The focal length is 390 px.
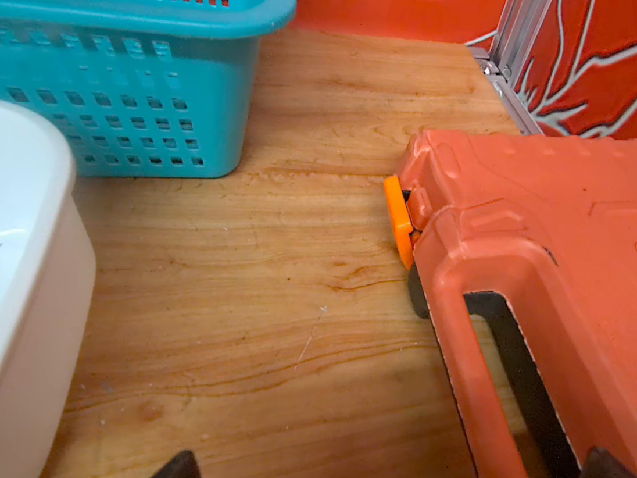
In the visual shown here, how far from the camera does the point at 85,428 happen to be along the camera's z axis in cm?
17.0

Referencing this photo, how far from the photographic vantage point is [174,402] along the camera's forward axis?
0.175m

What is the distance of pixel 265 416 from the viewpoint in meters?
0.172

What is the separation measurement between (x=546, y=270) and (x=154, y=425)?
171 millimetres

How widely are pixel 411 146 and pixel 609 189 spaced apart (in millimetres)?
113

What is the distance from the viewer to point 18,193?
208 mm

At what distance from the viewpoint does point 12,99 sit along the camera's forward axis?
0.694 ft

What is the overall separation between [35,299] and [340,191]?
0.541 feet

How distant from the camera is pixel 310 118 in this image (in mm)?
308

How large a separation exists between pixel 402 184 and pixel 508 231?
60mm

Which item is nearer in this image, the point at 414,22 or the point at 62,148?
the point at 62,148

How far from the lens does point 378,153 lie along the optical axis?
28.7 cm

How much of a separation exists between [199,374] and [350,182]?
143 millimetres

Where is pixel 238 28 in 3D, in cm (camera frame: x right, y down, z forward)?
(-3.1, -8.1, 17.4)

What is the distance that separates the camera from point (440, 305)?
6.35 inches

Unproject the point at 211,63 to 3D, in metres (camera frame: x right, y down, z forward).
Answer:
(-0.047, -0.076, 0.196)

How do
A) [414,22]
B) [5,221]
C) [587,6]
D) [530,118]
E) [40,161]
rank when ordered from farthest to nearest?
1. [414,22]
2. [530,118]
3. [587,6]
4. [5,221]
5. [40,161]

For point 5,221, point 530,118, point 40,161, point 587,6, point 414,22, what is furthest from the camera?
point 414,22

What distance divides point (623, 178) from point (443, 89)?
19.7 centimetres

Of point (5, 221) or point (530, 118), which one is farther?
point (530, 118)

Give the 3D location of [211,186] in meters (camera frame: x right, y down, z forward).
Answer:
(-0.061, -0.030, 0.255)

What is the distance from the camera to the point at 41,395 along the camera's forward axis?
0.480 ft

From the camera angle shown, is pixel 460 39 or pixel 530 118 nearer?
pixel 530 118
